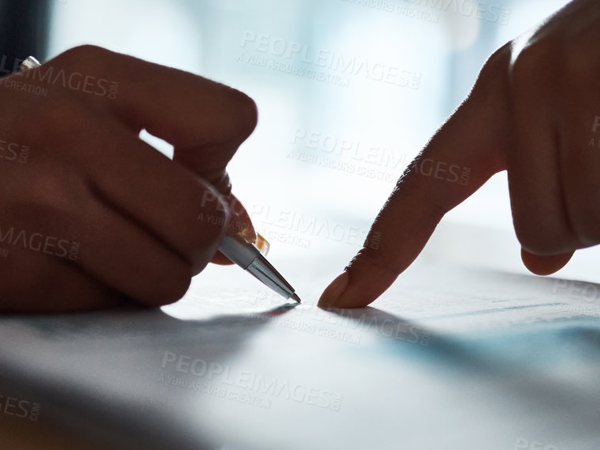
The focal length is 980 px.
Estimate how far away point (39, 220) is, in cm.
24.6
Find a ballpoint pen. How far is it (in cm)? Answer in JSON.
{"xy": [231, 243], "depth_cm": 27.5}
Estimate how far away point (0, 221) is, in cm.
24.6
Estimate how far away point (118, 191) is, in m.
0.248
